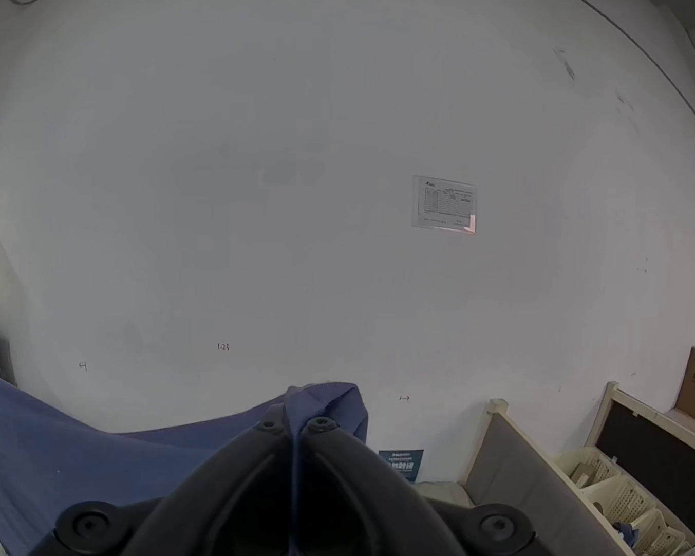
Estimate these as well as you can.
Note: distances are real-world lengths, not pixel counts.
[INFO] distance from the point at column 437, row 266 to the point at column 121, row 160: 1.150 m
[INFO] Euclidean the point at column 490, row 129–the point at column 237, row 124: 0.867 m
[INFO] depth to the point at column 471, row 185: 0.896 m
